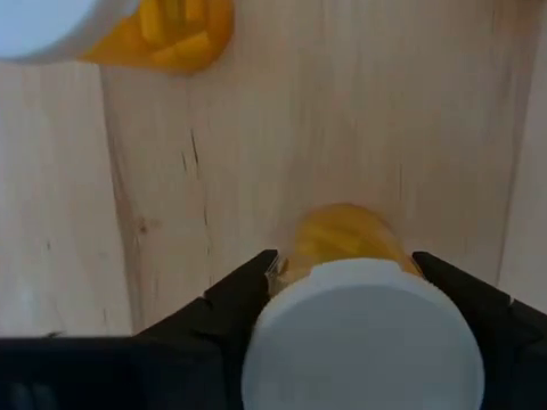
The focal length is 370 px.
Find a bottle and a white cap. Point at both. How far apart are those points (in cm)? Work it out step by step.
Bottle: at (185, 43), depth ≈ 11.3 cm
White cap: at (362, 342), depth ≈ 7.3 cm
Offset across the image ≈ 9.2 cm
Depth offset = 11.3 - 7.3 = 4.0 cm
Total distance = √(offset across the image² + depth offset²) = √(9.2² + 4.0²) = 10.0 cm
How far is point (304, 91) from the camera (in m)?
0.124
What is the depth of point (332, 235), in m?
0.114
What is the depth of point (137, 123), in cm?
13.0
